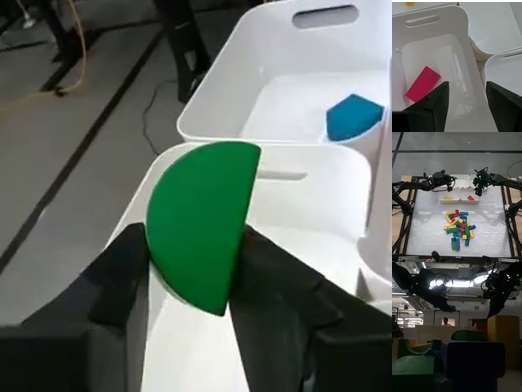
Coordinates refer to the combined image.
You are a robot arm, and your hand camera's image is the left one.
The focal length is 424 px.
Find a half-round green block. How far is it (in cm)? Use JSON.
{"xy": [203, 224], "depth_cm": 9.2}
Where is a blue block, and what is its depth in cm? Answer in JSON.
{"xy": [353, 115], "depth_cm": 32.8}
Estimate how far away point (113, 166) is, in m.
1.971
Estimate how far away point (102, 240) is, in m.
1.648
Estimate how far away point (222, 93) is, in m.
0.377
